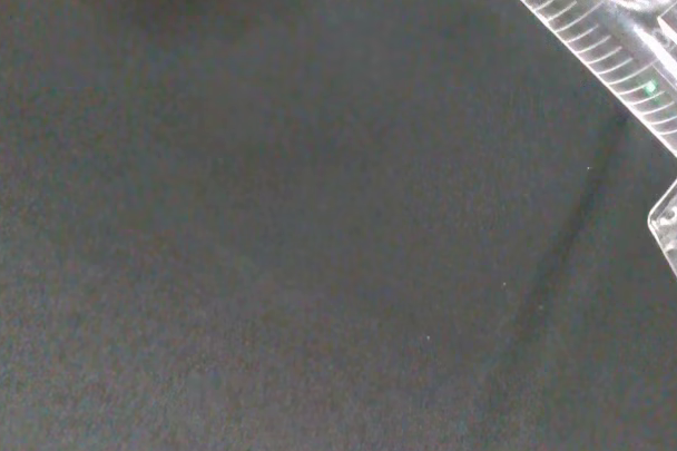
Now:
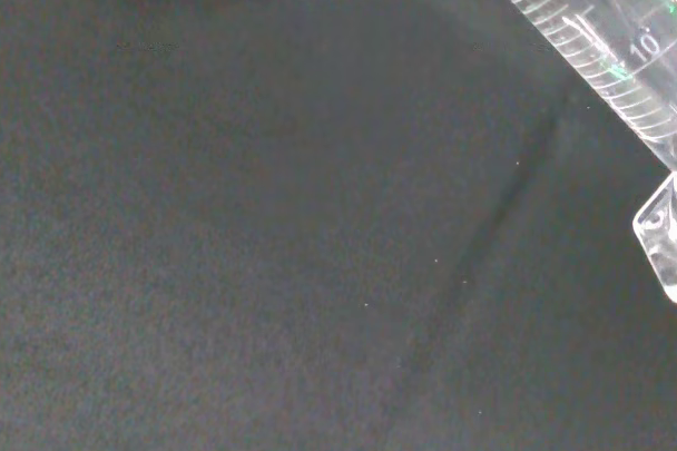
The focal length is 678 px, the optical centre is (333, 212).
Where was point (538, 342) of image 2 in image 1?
[637, 373]
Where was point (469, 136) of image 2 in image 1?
[527, 142]
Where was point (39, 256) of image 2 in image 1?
[73, 304]
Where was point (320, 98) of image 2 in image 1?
[356, 115]
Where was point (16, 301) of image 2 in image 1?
[51, 353]
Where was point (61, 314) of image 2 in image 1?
[99, 365]
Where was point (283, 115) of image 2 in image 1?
[318, 136]
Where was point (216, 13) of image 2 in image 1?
[240, 38]
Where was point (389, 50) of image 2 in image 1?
[427, 58]
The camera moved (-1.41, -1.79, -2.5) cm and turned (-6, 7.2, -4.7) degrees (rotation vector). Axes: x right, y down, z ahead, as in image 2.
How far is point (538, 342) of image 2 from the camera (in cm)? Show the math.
Same point in image 1: (637, 373)
Lens distortion: small
Without the rotation = (637, 373) rotated by (6, -7.2, 4.7) degrees = (525, 313)
Disparity in y = 313 - 342 = -29 px
Pixels from centre = 313 - 212 = 101 px
Depth = (focal length * move down - pixels from centre * move ahead) / disparity = (678 * (-1.79) - 101 * (-2.5)) / (-29) = (-1213.62 - (-252.5)) / (-29) = -961.12 / (-29) = 33.1 cm
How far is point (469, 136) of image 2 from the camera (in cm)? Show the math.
Same point in image 1: (527, 142)
Lens distortion: small
Without the rotation = (527, 142) rotated by (6, -7.2, 4.7) degrees = (448, 85)
Disparity in y = 85 - 136 = -51 px
Pixels from centre = 85 - 212 = -127 px
Depth = (focal length * move down - pixels from centre * move ahead) / disparity = (678 * (-1.79) - (-127) * (-2.5)) / (-51) = (-1213.62 - 317.5) / (-51) = -1531.12 / (-51) = 30.0 cm
